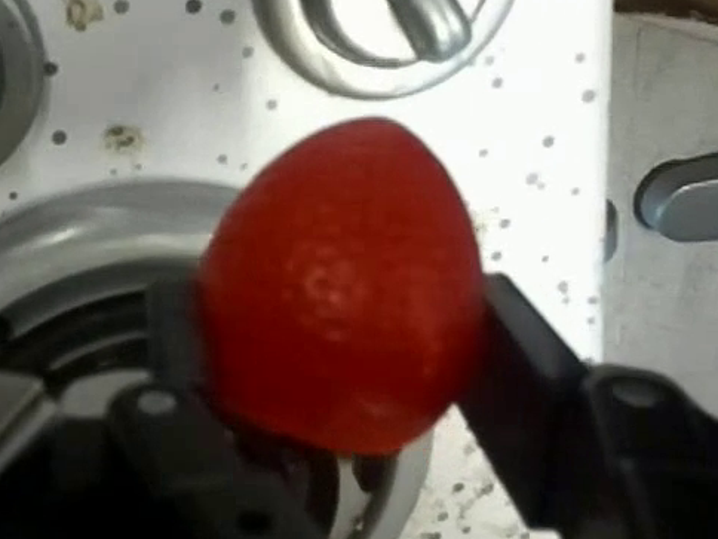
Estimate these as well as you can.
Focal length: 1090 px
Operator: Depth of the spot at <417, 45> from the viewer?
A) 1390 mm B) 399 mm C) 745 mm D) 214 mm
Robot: D)
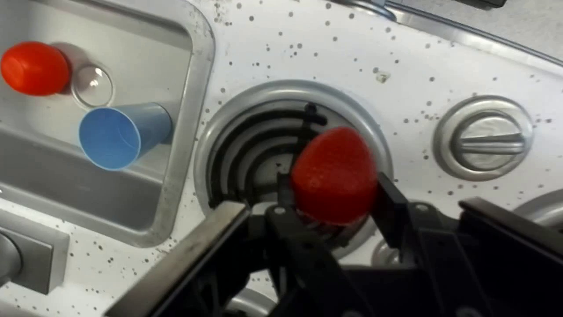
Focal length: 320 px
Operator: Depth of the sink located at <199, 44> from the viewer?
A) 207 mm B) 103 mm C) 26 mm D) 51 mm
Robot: A)
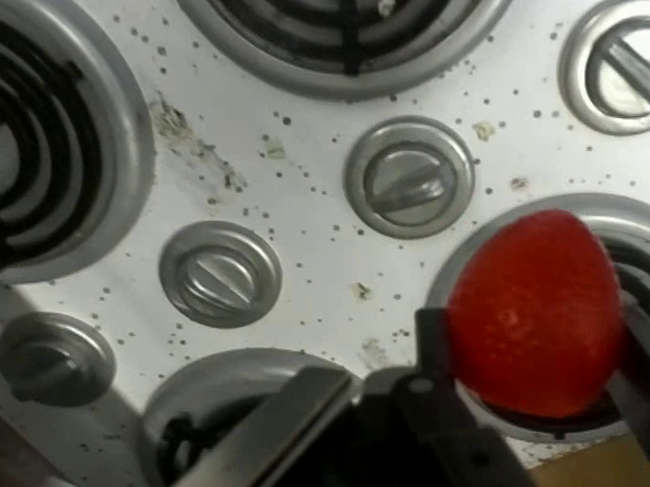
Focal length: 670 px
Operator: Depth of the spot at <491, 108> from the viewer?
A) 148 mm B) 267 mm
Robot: B)
